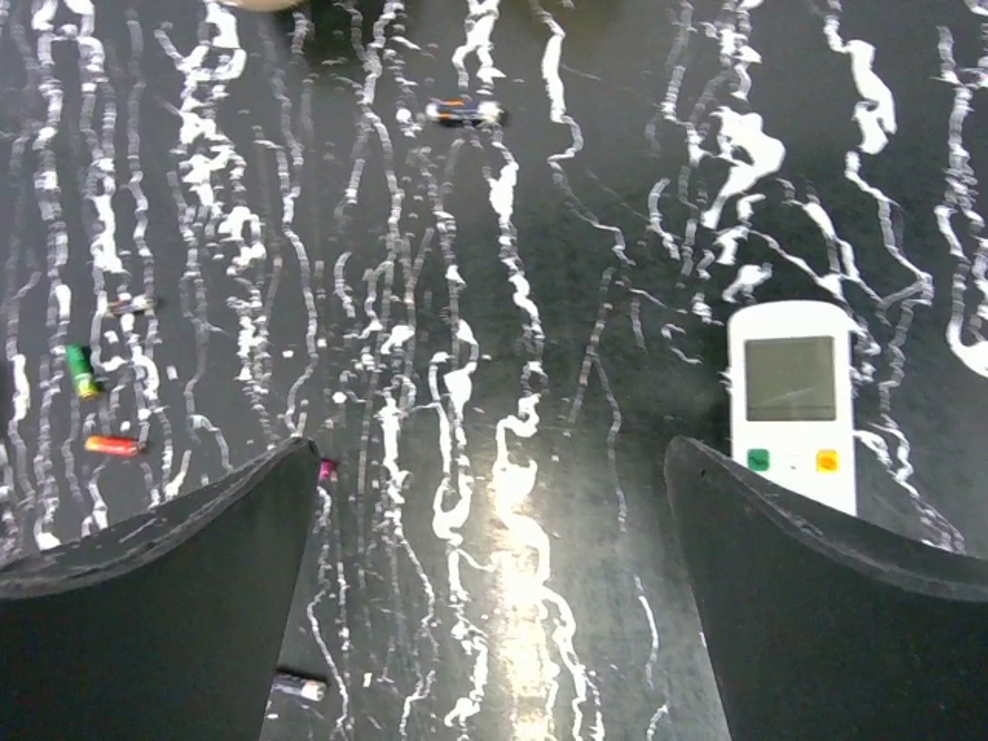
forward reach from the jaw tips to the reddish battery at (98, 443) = 0.16 m
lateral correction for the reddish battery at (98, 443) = left
